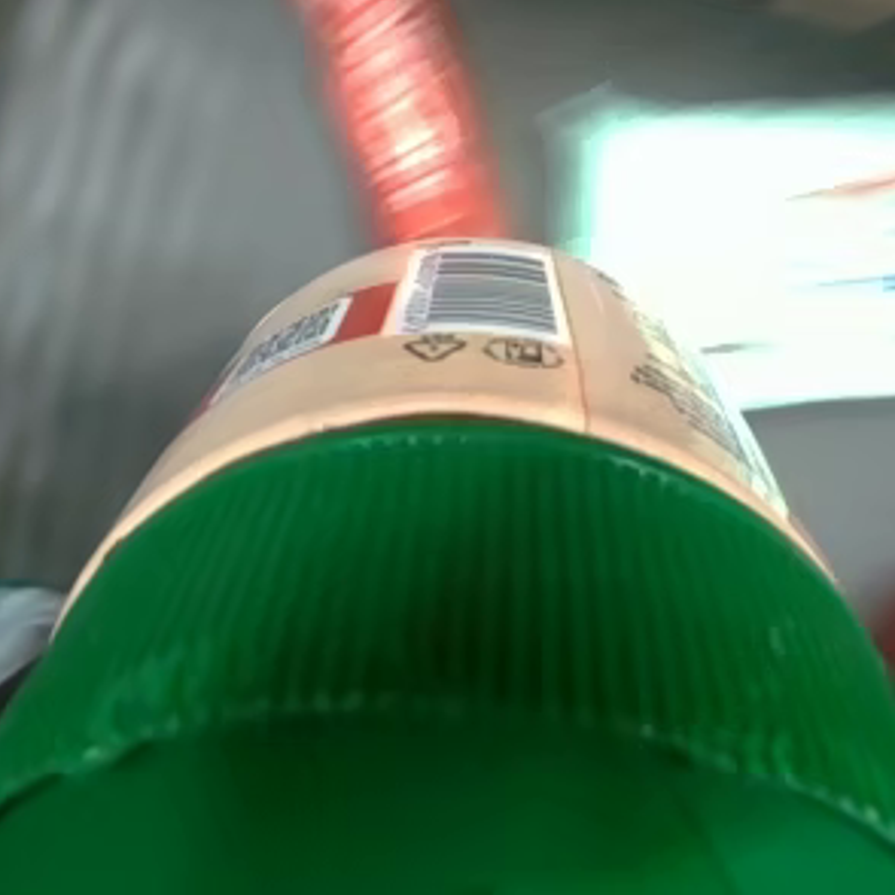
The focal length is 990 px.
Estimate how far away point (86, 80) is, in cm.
23.8
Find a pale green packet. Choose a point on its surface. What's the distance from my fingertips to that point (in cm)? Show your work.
Where the fingertips would meet: at (437, 699), depth ≈ 9.5 cm
Pale green packet: at (841, 235), depth ≈ 24.4 cm
Forward = object depth - fingertip depth = 24.4 - 9.5 = 14.9 cm
Right of the fingertips ≈ 9.9 cm
Down from the fingertips ≈ -6.2 cm
Total distance = sqrt(forward^2 + right^2 + down^2) = sqrt(14.9^2 + 9.9^2 + (-6.2)^2) = 18.9 cm
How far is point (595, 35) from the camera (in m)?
0.249
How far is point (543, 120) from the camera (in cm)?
25.2
